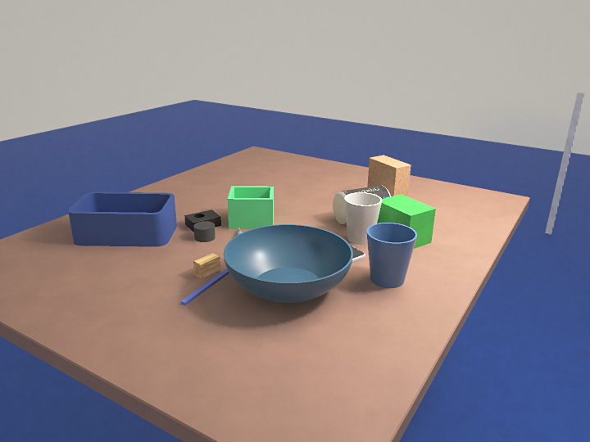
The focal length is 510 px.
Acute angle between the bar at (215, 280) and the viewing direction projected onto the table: 28 deg
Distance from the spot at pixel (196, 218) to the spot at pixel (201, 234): 71 mm
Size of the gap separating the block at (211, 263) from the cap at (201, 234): 104 mm
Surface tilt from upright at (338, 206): 0 deg
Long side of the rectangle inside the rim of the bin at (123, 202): 170 mm
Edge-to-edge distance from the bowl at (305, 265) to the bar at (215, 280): 34 mm
